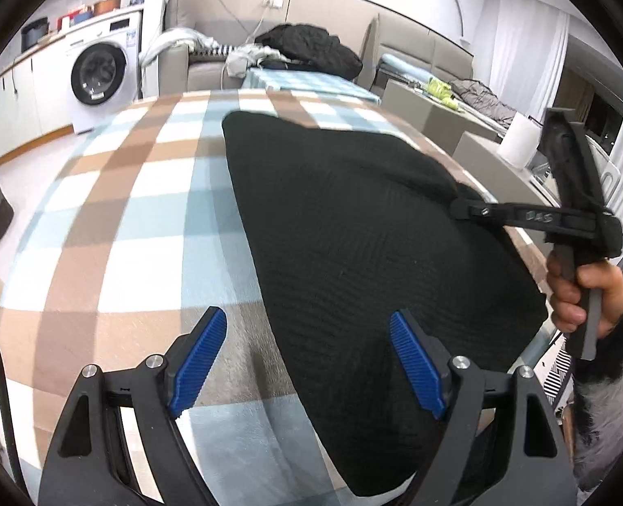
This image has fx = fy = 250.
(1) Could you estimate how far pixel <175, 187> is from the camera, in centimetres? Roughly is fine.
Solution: Roughly 24 cm
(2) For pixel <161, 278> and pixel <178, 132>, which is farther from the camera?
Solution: Pixel <178, 132>
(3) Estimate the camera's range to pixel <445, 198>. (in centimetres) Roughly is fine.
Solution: Roughly 27 cm
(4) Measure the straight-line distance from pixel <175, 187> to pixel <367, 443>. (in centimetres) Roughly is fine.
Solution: Roughly 29 cm
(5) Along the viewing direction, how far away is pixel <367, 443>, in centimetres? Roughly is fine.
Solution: Roughly 11 cm
